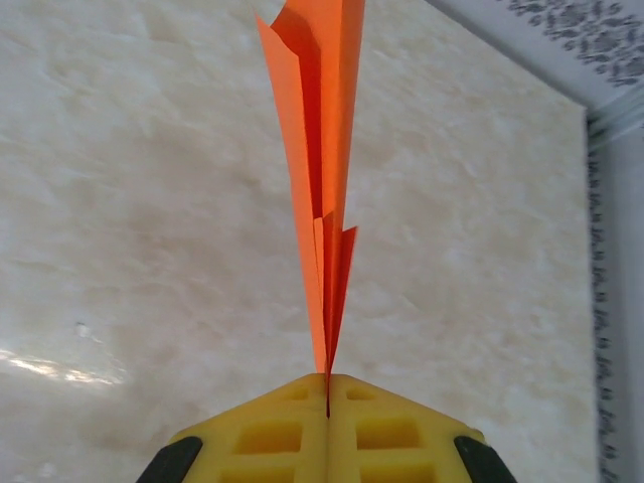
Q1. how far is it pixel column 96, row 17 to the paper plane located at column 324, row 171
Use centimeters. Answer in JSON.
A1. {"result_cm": 31.7}

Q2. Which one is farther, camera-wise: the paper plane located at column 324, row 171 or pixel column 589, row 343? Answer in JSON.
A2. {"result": "pixel column 589, row 343"}

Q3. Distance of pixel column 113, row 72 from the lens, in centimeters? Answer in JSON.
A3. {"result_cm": 29.3}

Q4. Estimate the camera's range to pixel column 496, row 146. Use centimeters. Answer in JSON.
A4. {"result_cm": 45.2}

